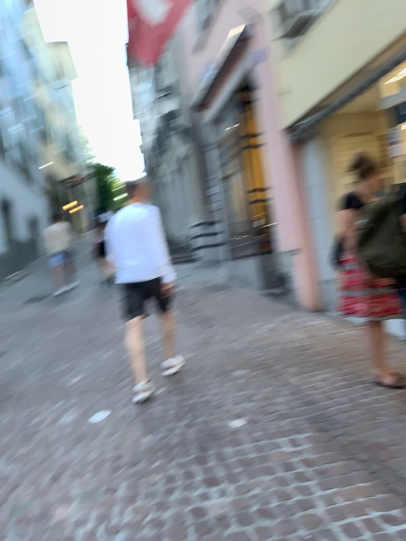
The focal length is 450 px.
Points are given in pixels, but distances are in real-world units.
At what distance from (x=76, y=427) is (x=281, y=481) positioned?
1.55m

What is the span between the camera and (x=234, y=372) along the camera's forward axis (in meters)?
3.99

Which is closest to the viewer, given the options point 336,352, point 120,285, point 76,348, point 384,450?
point 384,450

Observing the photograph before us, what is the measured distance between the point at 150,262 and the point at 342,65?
256 centimetres

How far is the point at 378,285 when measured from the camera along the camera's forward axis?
10.6 feet

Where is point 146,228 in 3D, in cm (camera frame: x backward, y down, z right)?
(-375, -30, -47)

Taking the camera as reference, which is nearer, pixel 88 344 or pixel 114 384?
pixel 114 384

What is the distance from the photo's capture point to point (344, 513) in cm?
205

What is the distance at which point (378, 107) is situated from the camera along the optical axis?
166 inches

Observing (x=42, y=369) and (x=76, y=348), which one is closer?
(x=42, y=369)

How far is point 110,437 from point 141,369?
90cm

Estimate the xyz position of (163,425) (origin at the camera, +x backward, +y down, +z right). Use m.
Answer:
(-3.09, 1.10, -0.27)

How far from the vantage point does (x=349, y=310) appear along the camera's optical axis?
11.0 ft

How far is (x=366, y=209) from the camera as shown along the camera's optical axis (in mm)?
2777

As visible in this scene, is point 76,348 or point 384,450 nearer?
point 384,450

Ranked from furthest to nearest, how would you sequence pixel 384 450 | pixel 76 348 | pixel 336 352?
pixel 76 348 → pixel 336 352 → pixel 384 450

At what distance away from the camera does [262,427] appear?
2.94 meters

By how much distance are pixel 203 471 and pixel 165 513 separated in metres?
0.39

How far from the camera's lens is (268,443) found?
8.95ft

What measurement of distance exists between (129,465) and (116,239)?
5.81 feet

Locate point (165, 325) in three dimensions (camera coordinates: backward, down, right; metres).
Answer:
(-4.29, 0.58, -0.35)

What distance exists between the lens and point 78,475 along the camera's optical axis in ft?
8.41

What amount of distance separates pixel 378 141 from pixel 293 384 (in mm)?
2341
